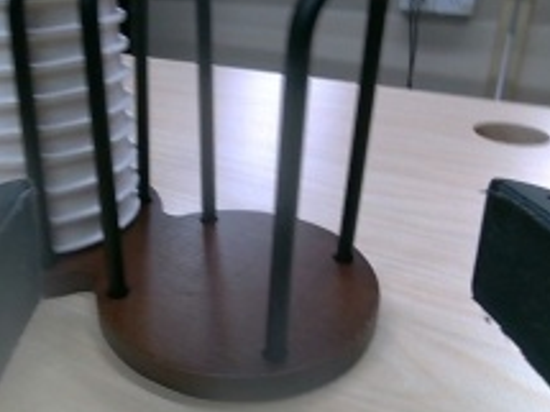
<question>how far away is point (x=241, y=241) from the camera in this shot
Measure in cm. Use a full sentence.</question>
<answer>In camera coordinates, point (x=241, y=241) has a depth of 23.8 cm.</answer>
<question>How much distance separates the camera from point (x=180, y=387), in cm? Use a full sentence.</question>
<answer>Looking through the camera, point (x=180, y=387) is about 17.4 cm away.</answer>
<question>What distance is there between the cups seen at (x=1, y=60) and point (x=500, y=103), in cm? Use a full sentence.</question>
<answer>The distance from the cups seen at (x=1, y=60) to point (x=500, y=103) is 40.8 cm.</answer>
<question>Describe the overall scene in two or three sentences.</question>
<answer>A holder with a dark brown base and upright black rods stands on a pale wood-grain table. White, ridged items that look like stacked cups fill its left section, while the round section in front is empty. Dark gripper fingers show at the left and right edges, and a wall is in the background.</answer>
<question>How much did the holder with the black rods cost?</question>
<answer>I can't tell the holder's price from the photo.</answer>
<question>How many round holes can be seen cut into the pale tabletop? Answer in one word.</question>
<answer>One</answer>
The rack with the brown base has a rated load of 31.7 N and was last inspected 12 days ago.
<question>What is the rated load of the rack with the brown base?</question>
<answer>31.7 N</answer>
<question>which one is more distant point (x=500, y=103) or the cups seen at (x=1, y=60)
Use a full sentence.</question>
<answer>Comparing how far point (x=500, y=103) and the cups seen at (x=1, y=60) are from the camera, the farther is point (x=500, y=103).</answer>
